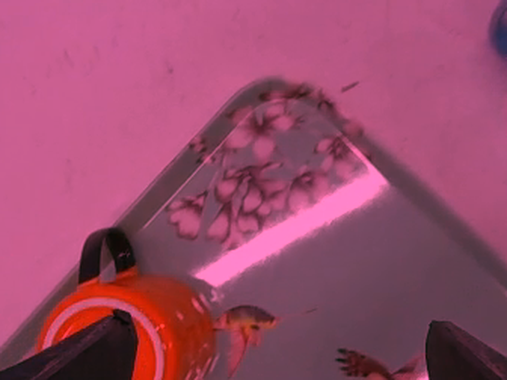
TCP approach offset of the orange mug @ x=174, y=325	0.099 m
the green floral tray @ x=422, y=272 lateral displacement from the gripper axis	right by 0.084 m
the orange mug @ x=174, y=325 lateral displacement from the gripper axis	left by 0.064 m
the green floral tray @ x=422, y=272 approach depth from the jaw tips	0.163 m
